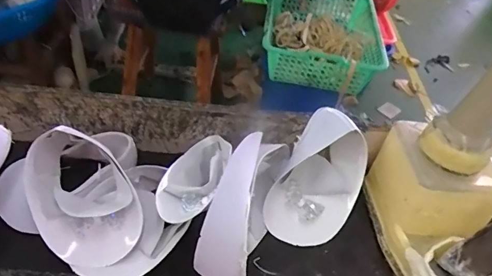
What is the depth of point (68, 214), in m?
0.450
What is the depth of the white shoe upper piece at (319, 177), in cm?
53.9
